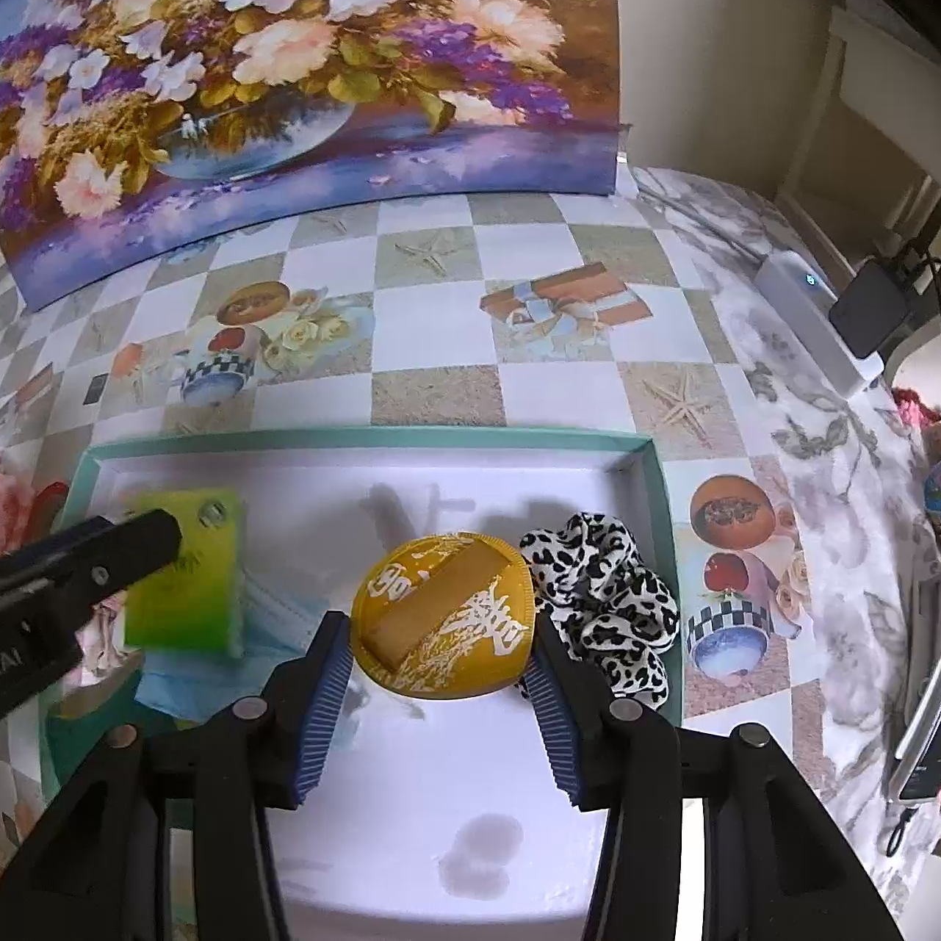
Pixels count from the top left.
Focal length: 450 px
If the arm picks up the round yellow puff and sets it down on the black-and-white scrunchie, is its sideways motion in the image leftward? no
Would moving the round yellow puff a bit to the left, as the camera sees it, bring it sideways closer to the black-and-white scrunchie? no
